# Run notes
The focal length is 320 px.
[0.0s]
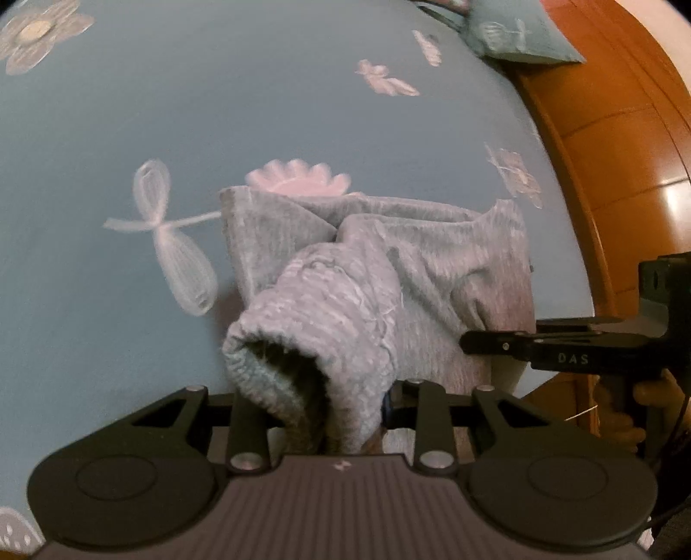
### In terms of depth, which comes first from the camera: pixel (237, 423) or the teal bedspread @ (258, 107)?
pixel (237, 423)

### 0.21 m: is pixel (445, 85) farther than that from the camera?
yes

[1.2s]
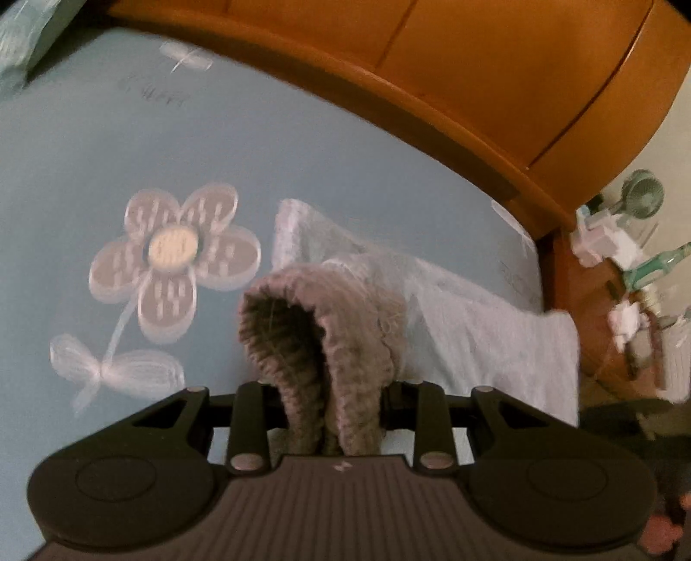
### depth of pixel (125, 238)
~0.223 m

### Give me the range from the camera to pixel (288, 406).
~0.101 m

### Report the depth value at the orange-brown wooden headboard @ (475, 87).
~0.350 m

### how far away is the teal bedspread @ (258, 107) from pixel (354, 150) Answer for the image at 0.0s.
~0.118 m

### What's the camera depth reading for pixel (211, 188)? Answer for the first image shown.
~0.243 m

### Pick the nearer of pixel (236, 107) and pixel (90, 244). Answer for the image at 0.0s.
pixel (90, 244)

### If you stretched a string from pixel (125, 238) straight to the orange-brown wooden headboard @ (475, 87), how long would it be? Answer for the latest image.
~0.454 m

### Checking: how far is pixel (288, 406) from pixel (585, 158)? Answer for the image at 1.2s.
~0.535 m

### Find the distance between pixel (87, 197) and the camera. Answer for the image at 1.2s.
~0.218 m

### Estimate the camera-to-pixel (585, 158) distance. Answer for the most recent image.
~0.364 m

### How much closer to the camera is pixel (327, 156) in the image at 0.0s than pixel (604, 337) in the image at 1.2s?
0.076 m

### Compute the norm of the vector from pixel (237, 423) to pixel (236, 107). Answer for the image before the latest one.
~0.304 m

